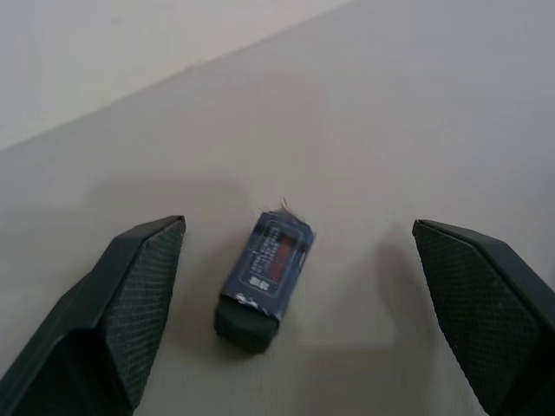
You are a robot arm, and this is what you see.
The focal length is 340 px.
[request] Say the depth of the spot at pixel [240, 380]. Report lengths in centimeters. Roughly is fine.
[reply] It's about 9 cm away.
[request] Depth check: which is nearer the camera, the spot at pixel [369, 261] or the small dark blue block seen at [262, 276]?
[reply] The nearer one is the small dark blue block seen at [262, 276].
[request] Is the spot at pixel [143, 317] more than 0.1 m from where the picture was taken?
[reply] No
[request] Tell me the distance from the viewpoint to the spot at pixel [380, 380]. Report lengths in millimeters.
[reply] That's 92 mm.
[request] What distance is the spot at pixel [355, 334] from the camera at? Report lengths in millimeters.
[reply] It's 99 mm away.
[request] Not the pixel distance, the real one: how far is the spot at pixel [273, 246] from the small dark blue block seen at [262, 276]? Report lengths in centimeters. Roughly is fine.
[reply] Somewhere around 1 cm.
